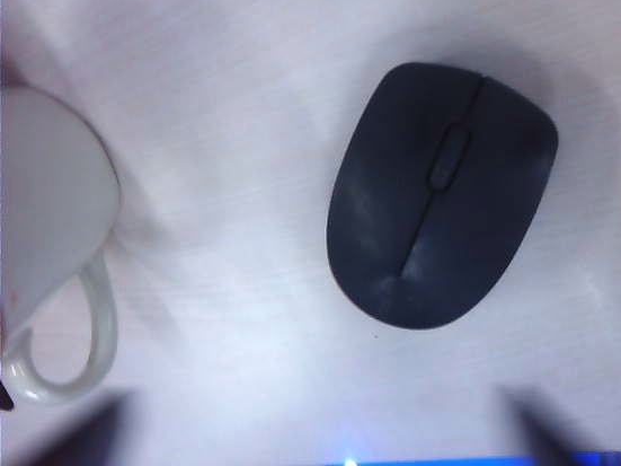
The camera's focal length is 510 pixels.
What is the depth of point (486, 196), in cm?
15.3
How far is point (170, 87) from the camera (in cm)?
20.1
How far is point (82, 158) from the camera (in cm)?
20.5
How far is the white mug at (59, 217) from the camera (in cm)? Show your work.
True span ≈ 12.2 cm
Endpoints: (58, 401), (60, 103)
Span in the image = √((60 - 58)² + (401 - 103)²) = 298 px
Depth = focal length × true span / span in the image = 510 × 12.2 / 298 = 20.9 cm
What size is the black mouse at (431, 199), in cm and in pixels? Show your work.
True span ≈ 8.6 cm
Endpoints: (378, 318), (487, 78)
Span in the image = √((487 - 378)² + (318 - 78)²) = 264 px
